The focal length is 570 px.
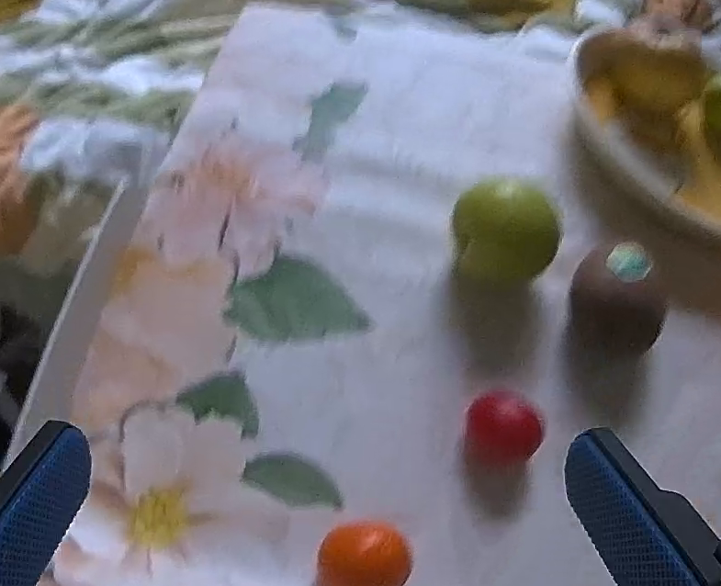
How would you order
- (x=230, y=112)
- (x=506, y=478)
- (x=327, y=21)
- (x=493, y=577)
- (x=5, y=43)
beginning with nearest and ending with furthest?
(x=493, y=577), (x=506, y=478), (x=230, y=112), (x=327, y=21), (x=5, y=43)

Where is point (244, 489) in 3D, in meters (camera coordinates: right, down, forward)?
(-0.048, 0.083, 0.225)

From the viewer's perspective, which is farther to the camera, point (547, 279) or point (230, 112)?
point (230, 112)

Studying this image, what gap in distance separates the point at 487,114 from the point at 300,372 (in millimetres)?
208

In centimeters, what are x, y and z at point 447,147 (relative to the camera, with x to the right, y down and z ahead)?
(5.3, -8.7, 32.9)

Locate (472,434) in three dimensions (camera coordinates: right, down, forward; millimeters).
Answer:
(48, 60, 233)

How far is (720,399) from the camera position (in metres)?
0.266

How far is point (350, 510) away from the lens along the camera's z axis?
0.226m

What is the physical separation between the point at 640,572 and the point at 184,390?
0.678 ft

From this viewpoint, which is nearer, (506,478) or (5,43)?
(506,478)

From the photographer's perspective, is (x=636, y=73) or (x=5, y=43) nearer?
(x=636, y=73)

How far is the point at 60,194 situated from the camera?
0.520 meters

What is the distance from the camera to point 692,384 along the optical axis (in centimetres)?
26.9

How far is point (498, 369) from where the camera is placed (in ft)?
0.865

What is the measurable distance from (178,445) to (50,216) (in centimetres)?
41.0

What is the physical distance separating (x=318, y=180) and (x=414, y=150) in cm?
6.2

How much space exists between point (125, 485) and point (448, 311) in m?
0.171

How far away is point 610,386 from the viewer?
0.867ft

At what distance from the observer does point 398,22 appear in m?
0.679

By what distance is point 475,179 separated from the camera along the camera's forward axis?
318 millimetres

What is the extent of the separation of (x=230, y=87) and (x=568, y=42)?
1.563 ft

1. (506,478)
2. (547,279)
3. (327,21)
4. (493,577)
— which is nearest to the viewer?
(493,577)

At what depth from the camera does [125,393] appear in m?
0.237
